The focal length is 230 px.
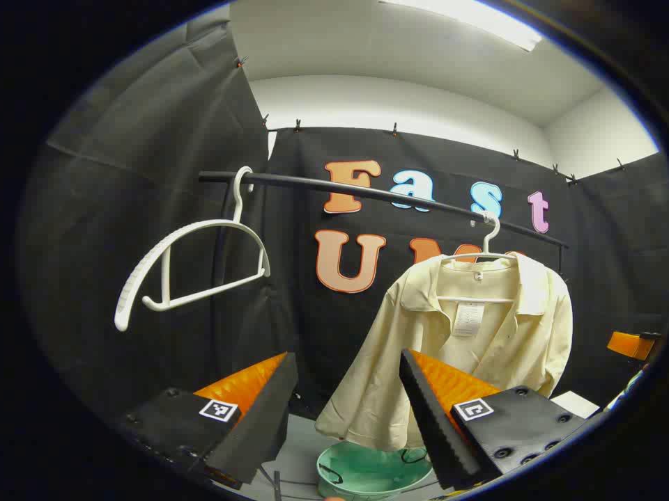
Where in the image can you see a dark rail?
[391,195]

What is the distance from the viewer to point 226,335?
0.756 metres

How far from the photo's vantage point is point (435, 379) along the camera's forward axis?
0.092 m

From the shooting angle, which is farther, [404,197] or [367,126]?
[367,126]

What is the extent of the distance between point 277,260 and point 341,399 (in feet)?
2.593

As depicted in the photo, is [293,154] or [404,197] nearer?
[404,197]

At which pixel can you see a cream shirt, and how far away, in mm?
(460, 348), 342 mm

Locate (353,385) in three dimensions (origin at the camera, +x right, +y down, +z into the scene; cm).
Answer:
(4.0, 36.9, 44.2)

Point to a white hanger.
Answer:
(488, 240)

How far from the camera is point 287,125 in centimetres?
126.3

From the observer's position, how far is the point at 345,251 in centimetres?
101.8

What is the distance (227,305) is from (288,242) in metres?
0.479

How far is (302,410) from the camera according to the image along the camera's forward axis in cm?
101.6

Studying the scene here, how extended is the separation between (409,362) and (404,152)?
1.287 meters

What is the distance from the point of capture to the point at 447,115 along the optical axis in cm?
114.3

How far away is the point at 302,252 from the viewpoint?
108.8 cm

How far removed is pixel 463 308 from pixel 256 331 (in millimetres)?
875

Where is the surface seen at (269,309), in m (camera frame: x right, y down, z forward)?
(-0.319, 0.326, 1.014)

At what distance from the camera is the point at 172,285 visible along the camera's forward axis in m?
0.506

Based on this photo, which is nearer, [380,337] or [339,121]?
[380,337]

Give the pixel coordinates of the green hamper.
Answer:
[370,473]
